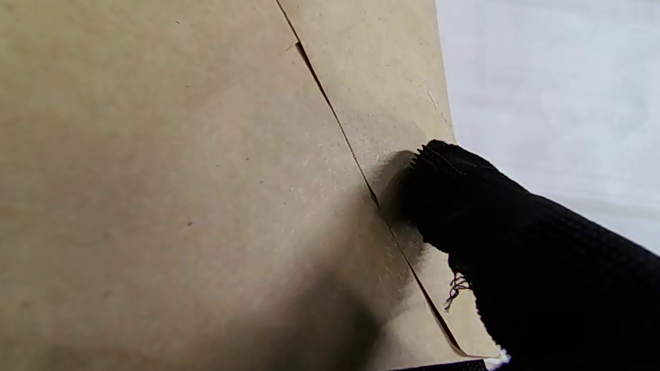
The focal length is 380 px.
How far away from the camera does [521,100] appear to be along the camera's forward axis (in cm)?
53.6

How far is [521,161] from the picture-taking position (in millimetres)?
522

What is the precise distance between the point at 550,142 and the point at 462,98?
0.457 feet

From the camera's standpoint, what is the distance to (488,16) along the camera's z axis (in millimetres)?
561

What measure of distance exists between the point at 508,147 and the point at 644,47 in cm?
28.6

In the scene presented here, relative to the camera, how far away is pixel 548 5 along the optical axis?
56.6cm

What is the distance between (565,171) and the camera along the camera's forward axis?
51.9 cm

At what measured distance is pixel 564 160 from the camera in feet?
1.711

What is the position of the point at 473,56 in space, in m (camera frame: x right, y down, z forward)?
(0.210, -0.189, 0.548)

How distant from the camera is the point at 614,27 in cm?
56.1

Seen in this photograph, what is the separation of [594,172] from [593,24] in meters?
0.236

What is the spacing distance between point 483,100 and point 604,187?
0.688 feet

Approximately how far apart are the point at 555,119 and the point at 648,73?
0.176m

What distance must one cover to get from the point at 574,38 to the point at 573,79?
6.8cm

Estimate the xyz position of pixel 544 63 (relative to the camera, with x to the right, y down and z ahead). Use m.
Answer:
(0.317, -0.180, 0.546)

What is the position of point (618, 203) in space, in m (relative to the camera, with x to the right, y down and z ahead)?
(0.406, 0.025, 0.512)

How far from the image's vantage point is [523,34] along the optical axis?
55.6 cm

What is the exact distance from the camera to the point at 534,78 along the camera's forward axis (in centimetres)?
54.2
